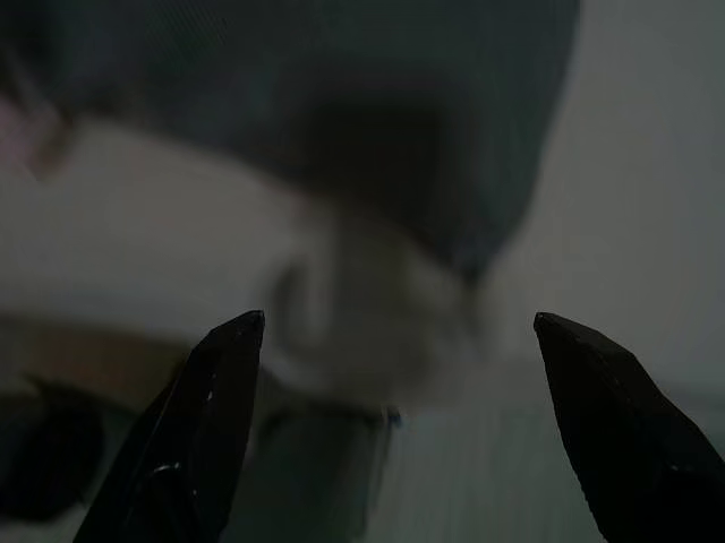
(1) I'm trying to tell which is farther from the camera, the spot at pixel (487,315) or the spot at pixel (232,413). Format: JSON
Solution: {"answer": "spot at pixel (487,315)"}
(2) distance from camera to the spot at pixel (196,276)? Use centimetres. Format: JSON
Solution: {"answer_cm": 23.4}
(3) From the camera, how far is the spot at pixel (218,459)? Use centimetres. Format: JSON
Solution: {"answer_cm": 7.7}
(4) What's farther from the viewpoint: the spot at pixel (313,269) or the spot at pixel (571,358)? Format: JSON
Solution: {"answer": "spot at pixel (313,269)"}
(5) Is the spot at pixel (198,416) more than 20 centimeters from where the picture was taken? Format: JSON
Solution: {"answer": false}
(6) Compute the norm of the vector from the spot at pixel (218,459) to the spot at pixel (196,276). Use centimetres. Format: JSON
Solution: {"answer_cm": 17.0}
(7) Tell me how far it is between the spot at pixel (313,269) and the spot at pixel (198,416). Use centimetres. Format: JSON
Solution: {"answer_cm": 16.1}
